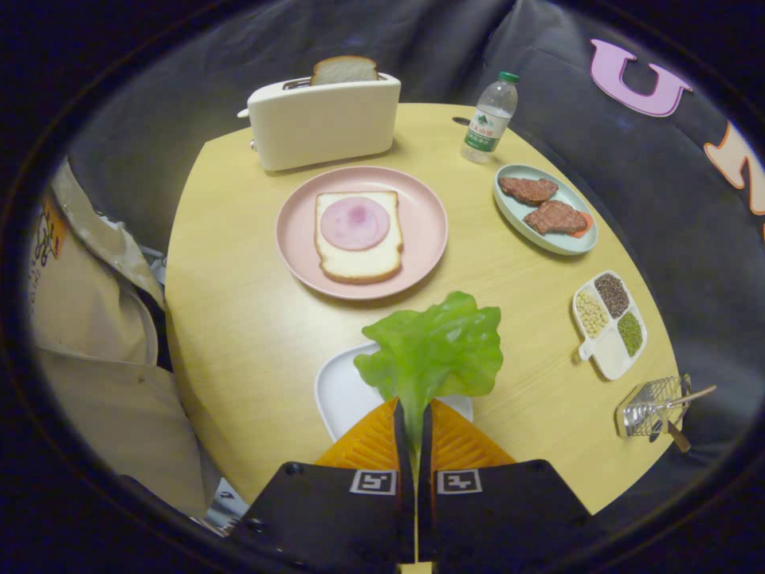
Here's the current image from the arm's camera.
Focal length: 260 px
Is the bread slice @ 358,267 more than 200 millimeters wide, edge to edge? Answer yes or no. No.
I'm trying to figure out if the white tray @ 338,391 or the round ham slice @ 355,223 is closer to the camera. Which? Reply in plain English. Weighing the white tray @ 338,391 against the round ham slice @ 355,223 for camera distance, the nearer is the white tray.
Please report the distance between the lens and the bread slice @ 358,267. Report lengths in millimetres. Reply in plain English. Along the camera's viewing axis, the bread slice @ 358,267 is 262 millimeters out.
